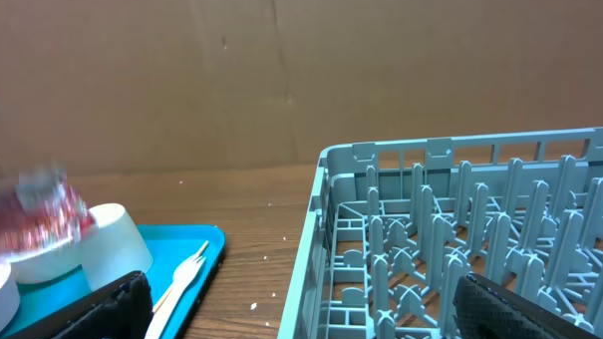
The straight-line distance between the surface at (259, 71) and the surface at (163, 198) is 291 mm.
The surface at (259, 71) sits 589 mm from the camera.
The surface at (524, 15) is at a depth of 482 mm.
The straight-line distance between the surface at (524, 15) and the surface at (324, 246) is 469 mm.
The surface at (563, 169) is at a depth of 370 mm.
